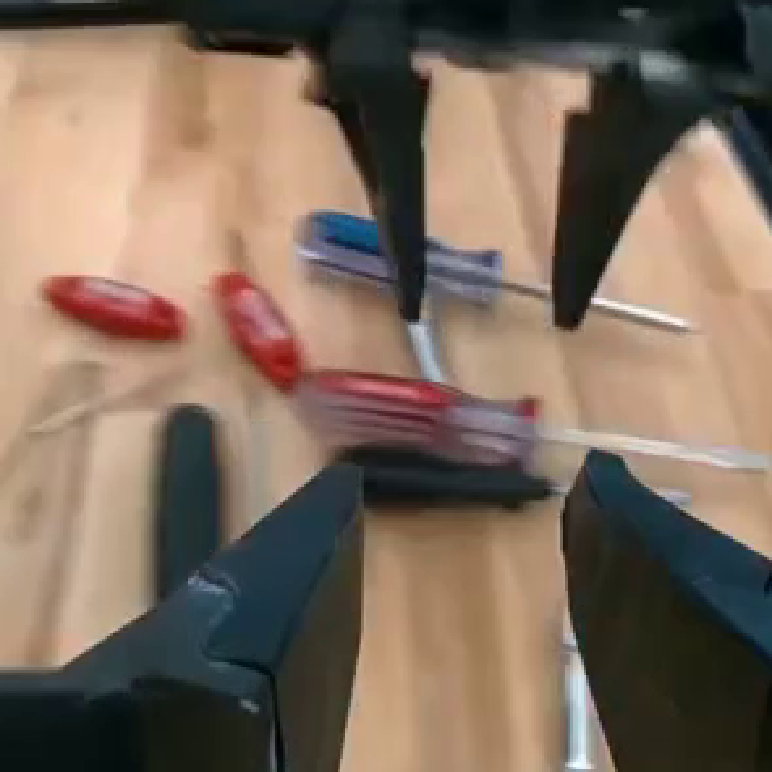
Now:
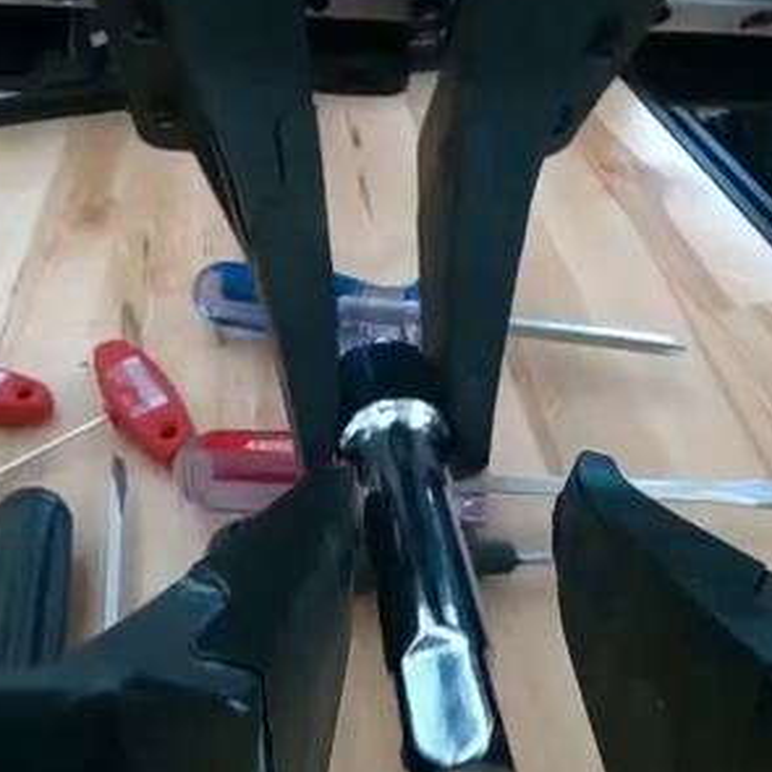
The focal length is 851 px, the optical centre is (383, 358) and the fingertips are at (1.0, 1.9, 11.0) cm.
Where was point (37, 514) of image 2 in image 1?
[193, 425]
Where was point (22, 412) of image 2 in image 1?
[164, 330]
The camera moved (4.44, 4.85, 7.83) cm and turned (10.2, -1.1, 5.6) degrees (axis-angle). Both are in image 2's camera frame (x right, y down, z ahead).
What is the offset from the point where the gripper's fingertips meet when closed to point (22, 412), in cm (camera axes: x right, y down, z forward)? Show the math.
Same point in image 1: (164, 330)
Lens distortion: small
With the camera's turn undone = (164, 330) rotated by (-10.2, 1.1, -5.6) degrees = (185, 503)
Parallax in x = 185 - 22 = 163 px
Pixels from centre = 185 - 383 = -198 px
Depth = (focal length * move right - pixels from centre * move ahead) / parallax = (851 * 4.44 - (-198) * 7.83) / 163 = (3778.44 - (-1550.34)) / 163 = 5328.78 / 163 = 32.7 cm
Right of the camera = (x - centre x) * depth / focal length = (22 - 383) * 32.7 / 851 = -13.9 cm
Down from the camera = (y - centre y) * depth / focal length = (412 - 358) * 32.7 / 851 = 2.1 cm
Offset = (right, down, depth) - fingertips = (-13.9, 2.1, 32.7) - (1.0, 1.9, 11.0) = (-14.9, 0.2, 21.7) cm
Between the fingers? no
